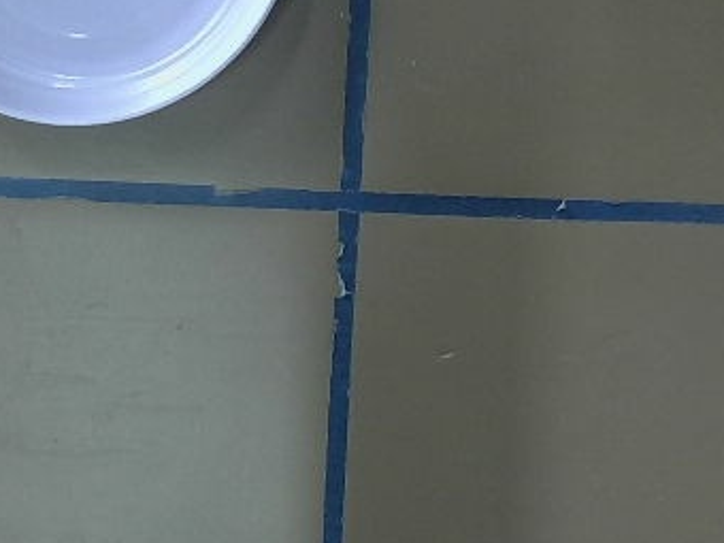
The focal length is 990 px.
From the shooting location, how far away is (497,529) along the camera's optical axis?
0.507 meters

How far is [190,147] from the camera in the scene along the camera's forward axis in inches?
18.36

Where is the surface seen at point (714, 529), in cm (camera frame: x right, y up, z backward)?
(17.9, -13.1, -51.6)

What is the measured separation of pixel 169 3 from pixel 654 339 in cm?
28.5

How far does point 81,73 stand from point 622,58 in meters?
0.253

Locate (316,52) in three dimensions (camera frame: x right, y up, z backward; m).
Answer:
(-0.022, 0.103, -0.464)

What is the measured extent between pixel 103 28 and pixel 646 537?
14.48 inches

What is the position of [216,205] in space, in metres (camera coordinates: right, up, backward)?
(-0.070, 0.032, -0.472)

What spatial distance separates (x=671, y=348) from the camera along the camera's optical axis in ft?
1.636

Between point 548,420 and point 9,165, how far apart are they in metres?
0.292

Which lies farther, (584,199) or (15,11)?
(584,199)

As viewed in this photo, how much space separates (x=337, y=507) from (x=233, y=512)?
5.3 cm

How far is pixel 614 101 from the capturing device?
0.478 m

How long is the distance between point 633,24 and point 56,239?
293 mm

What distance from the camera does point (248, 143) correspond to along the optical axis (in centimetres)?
46.8

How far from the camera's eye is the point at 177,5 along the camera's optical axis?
1.481ft

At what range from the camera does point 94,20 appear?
450 mm

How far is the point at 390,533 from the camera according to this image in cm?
50.4

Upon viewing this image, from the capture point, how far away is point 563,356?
49.5 centimetres

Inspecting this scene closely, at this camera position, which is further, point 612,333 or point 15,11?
point 612,333
